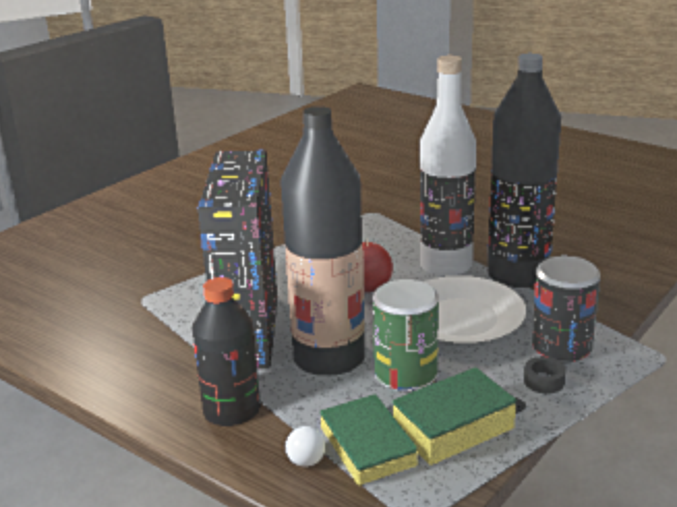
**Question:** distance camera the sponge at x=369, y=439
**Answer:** about 934 millimeters

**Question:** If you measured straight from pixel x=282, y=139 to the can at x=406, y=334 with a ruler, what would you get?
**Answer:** about 856 millimeters

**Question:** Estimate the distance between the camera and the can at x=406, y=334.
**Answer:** about 1001 millimeters

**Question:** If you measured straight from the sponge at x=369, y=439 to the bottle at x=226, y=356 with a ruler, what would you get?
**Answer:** about 171 millimeters

